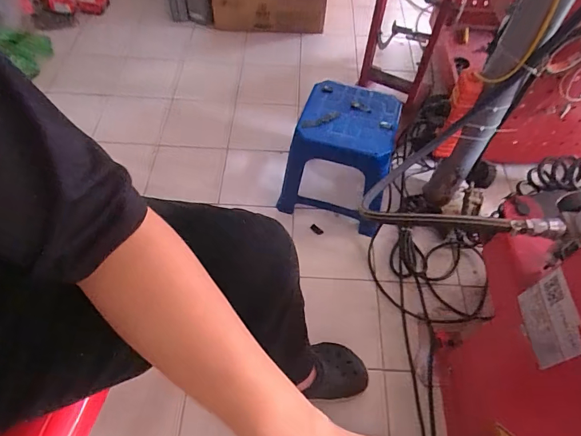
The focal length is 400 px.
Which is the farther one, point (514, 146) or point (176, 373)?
point (514, 146)

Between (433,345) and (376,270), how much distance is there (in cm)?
20.8

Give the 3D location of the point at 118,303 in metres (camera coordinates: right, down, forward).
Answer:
(-0.128, 0.064, 0.301)

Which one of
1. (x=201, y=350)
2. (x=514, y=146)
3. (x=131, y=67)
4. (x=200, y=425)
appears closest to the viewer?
(x=201, y=350)

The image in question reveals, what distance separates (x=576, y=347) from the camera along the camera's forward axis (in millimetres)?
459

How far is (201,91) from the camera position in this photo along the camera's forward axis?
1.383m

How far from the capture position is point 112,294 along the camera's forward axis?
301 mm

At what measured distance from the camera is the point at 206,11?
152.9 centimetres

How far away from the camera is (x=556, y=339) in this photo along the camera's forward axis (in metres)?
0.487

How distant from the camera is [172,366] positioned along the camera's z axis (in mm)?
282

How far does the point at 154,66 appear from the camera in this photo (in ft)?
4.718

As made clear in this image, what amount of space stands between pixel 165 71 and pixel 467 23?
3.700 feet

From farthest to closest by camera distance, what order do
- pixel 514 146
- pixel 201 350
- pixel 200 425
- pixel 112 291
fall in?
1. pixel 514 146
2. pixel 200 425
3. pixel 112 291
4. pixel 201 350

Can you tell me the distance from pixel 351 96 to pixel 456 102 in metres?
0.250

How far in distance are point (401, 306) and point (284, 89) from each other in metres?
0.891

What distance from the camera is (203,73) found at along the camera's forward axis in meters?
1.464

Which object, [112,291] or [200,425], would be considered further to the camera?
[200,425]

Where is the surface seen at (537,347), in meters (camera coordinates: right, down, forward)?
(0.316, 0.165, 0.518)

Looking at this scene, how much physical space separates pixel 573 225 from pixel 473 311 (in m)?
0.467

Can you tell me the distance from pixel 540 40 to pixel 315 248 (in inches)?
24.30

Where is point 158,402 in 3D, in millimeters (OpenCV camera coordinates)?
(-254, 354, 778)

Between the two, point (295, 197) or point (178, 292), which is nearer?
point (178, 292)

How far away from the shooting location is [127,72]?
1.452 meters
